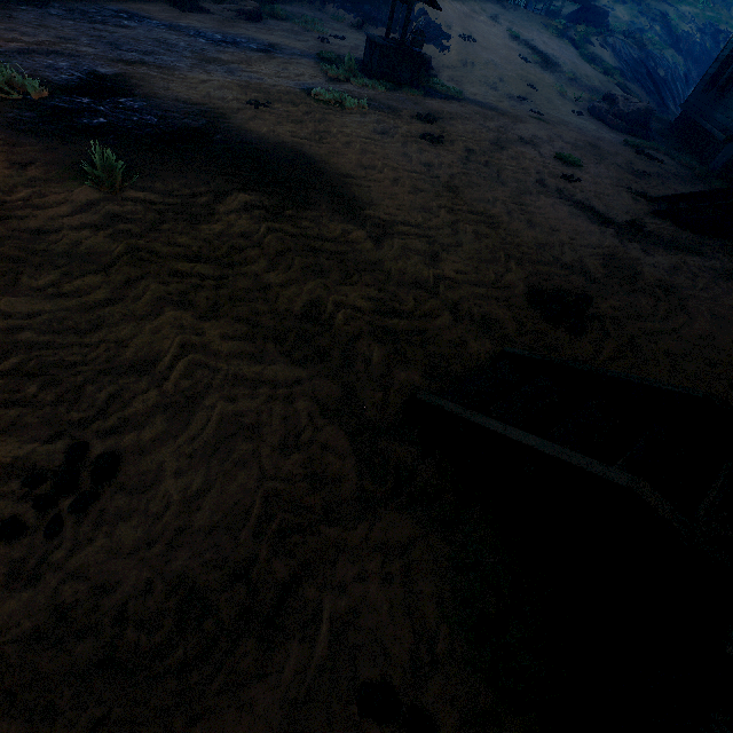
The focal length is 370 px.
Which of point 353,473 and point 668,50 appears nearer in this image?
point 353,473

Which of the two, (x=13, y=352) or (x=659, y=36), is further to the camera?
(x=659, y=36)

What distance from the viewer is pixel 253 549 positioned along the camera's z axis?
2.03 metres

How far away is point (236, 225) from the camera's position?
405cm

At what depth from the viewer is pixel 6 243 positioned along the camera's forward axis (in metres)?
3.10

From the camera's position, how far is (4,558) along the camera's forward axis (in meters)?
1.76

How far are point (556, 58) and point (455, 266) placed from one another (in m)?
23.1

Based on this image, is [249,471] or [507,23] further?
[507,23]

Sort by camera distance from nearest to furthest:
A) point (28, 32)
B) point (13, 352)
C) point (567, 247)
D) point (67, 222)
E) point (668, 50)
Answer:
point (13, 352) → point (67, 222) → point (567, 247) → point (28, 32) → point (668, 50)

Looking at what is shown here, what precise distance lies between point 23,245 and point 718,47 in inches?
1855

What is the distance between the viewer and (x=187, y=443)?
231 cm

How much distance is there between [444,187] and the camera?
20.4ft

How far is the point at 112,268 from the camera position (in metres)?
3.17

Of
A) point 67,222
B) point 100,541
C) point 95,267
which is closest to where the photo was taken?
point 100,541

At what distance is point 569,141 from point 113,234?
40.9ft

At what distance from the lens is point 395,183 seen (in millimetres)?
5871

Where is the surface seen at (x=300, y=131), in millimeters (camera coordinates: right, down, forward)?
(-1147, -4099, 6383)

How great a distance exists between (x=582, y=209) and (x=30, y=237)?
832 cm

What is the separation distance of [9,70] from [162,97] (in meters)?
1.86

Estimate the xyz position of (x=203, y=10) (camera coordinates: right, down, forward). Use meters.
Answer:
(-5.20, -11.33, 11.68)

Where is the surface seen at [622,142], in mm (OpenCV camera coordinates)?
(9183, -8033, 13148)

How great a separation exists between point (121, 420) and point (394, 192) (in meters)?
4.87

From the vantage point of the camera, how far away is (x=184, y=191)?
4.27 m
